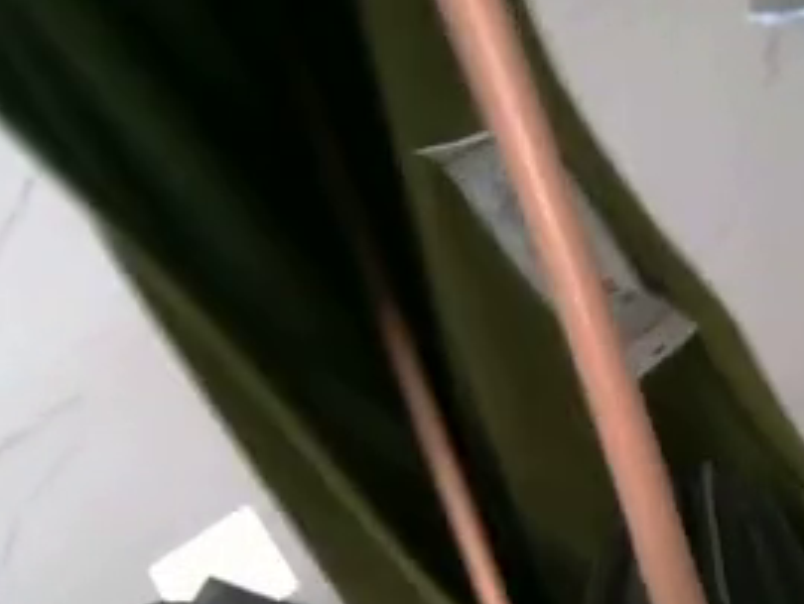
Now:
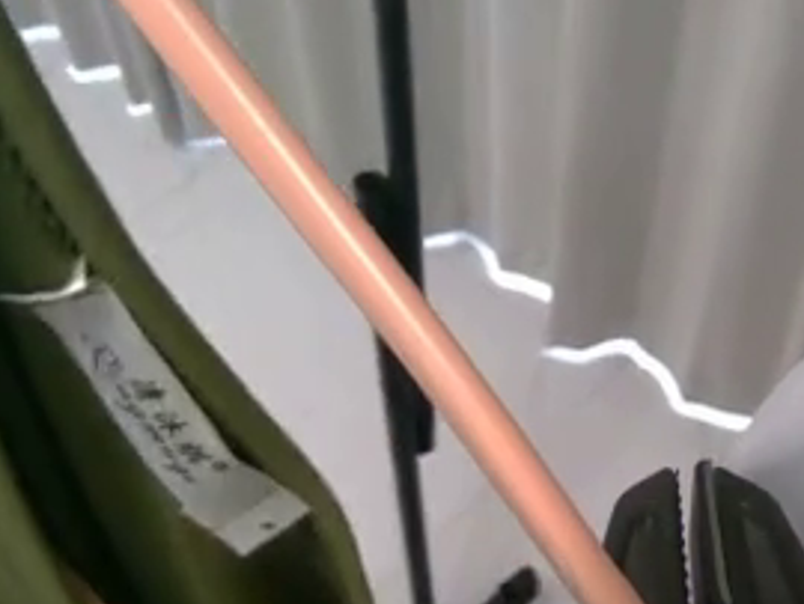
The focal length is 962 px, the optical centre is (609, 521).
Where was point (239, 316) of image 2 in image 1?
[666, 124]
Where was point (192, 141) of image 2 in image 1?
out of view
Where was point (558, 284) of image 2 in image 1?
out of view
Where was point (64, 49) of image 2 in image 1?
out of view
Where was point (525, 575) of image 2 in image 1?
out of view
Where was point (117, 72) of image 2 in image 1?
out of view
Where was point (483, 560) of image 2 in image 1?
out of view
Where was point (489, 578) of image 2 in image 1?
out of view
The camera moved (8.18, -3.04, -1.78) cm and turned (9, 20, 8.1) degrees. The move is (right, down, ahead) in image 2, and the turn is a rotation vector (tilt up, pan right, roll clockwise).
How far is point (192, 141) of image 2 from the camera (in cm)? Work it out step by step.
Same point in image 1: out of view, so can't triangulate
Depth by eye ≈ 186.4 cm
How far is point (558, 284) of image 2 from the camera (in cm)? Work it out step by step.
Same point in image 1: out of view, so can't triangulate
Depth by eye ≈ 152.0 cm
